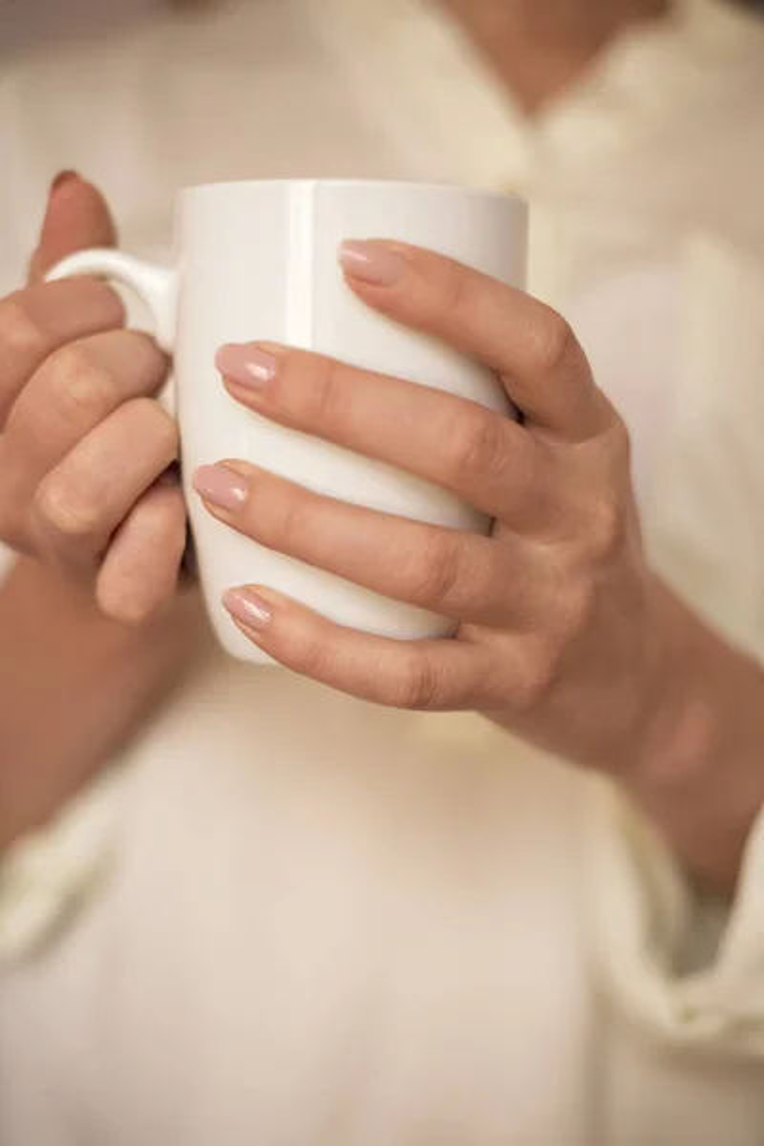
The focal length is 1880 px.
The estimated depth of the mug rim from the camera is 42.0 cm.
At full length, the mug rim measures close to 7.9 cm.
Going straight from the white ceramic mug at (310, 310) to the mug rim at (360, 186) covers 3.0 cm.
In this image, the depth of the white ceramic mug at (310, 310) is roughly 42.7 cm.
